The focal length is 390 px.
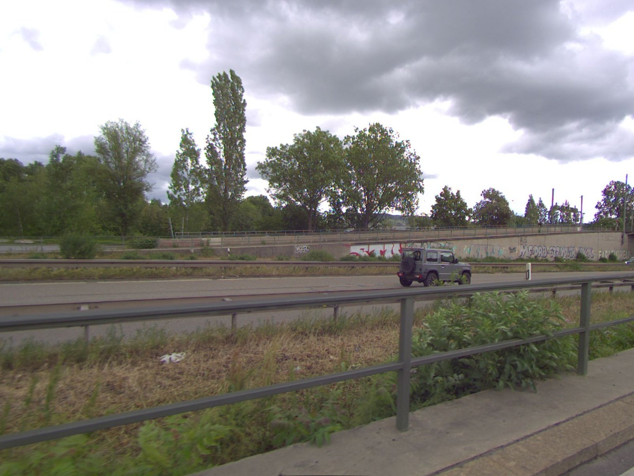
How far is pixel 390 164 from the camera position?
49.6 meters

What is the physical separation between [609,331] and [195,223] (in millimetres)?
49363

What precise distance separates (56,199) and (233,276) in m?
30.1

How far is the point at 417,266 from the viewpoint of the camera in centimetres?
1595

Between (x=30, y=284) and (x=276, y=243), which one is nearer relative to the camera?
(x=30, y=284)

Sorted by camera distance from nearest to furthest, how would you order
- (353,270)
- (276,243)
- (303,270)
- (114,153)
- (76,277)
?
(76,277), (303,270), (353,270), (276,243), (114,153)

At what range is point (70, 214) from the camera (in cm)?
4051

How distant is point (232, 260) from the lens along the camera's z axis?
18.8m

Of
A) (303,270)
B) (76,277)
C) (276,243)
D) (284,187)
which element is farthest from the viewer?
(284,187)

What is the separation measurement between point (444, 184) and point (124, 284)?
6054cm

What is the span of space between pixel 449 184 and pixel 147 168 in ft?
154

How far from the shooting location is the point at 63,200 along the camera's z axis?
1619 inches

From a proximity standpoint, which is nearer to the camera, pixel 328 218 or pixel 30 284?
pixel 30 284

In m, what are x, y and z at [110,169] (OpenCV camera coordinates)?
(-20.28, -6.50, 38.85)

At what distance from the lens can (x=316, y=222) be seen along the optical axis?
6512 centimetres

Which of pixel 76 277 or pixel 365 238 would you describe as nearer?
pixel 76 277

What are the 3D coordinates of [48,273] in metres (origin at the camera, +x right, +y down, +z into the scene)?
(-9.84, 1.25, 14.54)

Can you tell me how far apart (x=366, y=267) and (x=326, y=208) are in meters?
40.5

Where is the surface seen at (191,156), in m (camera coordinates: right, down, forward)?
(-16.36, -10.14, 51.37)

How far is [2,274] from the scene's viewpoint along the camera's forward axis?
45.7ft

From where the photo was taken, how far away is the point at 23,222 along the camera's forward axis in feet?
136

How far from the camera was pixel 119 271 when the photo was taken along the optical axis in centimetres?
1582

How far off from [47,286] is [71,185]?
3168 centimetres
